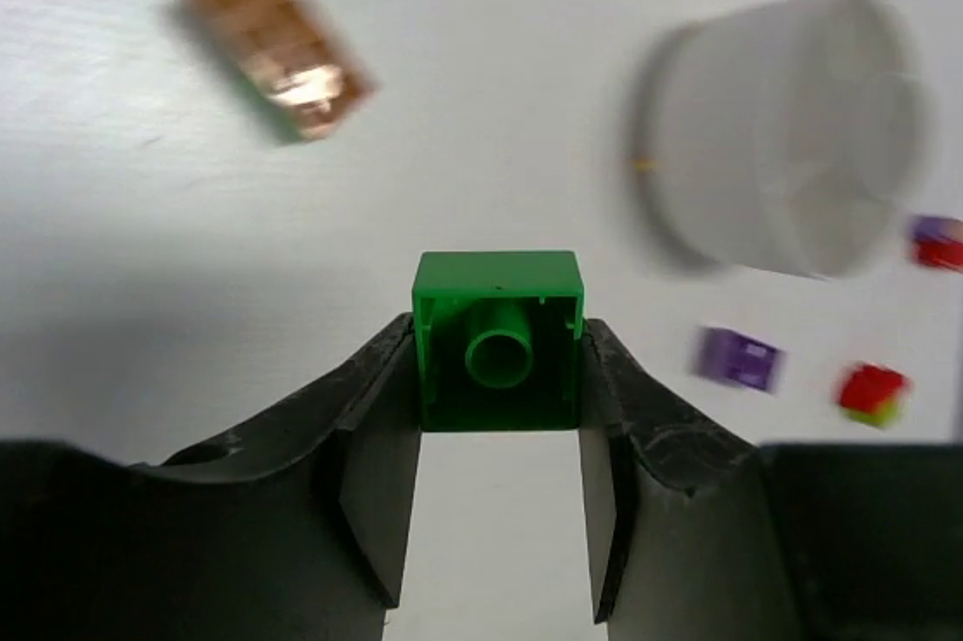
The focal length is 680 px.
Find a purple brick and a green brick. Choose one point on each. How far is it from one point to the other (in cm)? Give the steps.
Purple brick: at (733, 357), depth ≈ 42.5 cm
Green brick: at (495, 314), depth ≈ 12.6 cm
Difference across the image ≈ 14.6 cm
Depth difference = 42.5 − 12.6 = 29.9 cm
Total distance = √(difference across the image² + depth difference²) = √(14.6² + 29.9²) = 33.3 cm
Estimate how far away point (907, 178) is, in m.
0.332
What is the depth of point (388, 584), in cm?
10.6
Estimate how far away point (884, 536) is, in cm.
3.0
